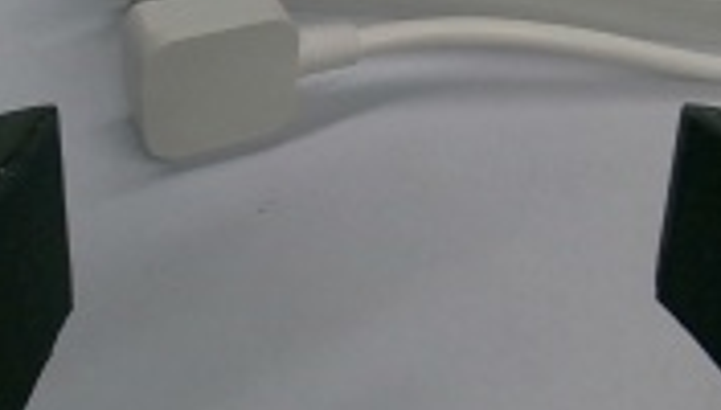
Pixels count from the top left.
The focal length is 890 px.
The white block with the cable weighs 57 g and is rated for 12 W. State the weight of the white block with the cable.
57 g
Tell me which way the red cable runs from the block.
The cable is white, not red, and it runs from the block toward the right edge.
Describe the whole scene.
A white, block-shaped plug or adapter with a cable lies on a pale grey surface near the top of the view. Two dark gripper fingers reach in from the left and right edges, with empty surface between them.
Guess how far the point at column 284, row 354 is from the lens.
Somewhere near 7.8 inches.
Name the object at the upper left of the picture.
A white plug or adapter block
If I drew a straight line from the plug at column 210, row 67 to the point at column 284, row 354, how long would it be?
roughly 2.6 inches
